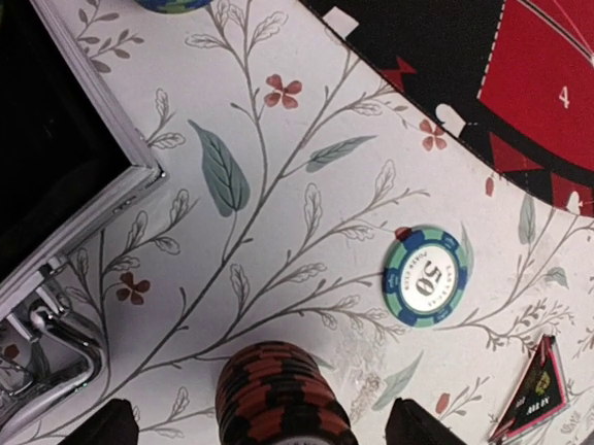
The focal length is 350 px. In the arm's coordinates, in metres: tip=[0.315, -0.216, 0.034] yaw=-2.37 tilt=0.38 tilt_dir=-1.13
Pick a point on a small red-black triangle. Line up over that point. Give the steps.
Small red-black triangle: at (539, 397)
Spot straight below the gripper: (251, 374)
Gap right in the image: about 0.158 m
Gap up in the image: about -0.040 m
Image right, in the arm's axes = (cos(yaw), sin(yaw)) = (cos(-2.37), sin(-2.37)) = (-0.717, -0.697)
Image up, in the arm's axes = (-sin(yaw), cos(yaw)) = (0.697, -0.717)
Move = gap right * image right + gap up * image up = 0.158 * (-0.717, -0.697) + (-0.040) * (0.697, -0.717) = (-0.141, -0.081) m
Goal = tip + move = (0.315, -0.216) + (-0.141, -0.081) = (0.174, -0.297) m
Length of the move = sqrt((-0.141)^2 + (-0.081)^2) = 0.163 m
Lined up to begin with (within 0.02 m)? 0.163 >= 0.02, so no
